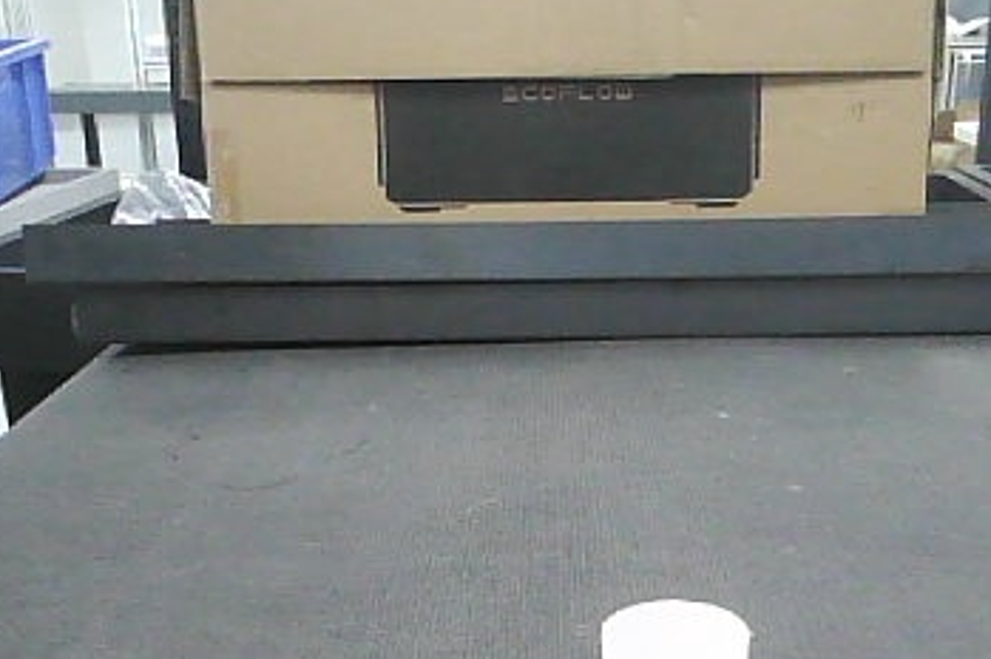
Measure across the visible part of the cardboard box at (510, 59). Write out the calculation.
True size ≈ 44.7 cm
Edges: (200, 59), (932, 59)
Apparent size = 932 − 200 = 732 px
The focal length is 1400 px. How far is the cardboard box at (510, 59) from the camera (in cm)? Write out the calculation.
Depth = focal length × true size / apparent size = 1400 × 44.7 / 732 = 85.5 cm
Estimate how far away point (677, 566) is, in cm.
56.0
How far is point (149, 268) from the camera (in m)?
0.90
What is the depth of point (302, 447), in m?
0.73
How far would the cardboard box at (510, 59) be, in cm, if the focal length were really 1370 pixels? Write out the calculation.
Depth = focal length × true size / apparent size = 1370 × 44.7 / 732 = 83.7 cm
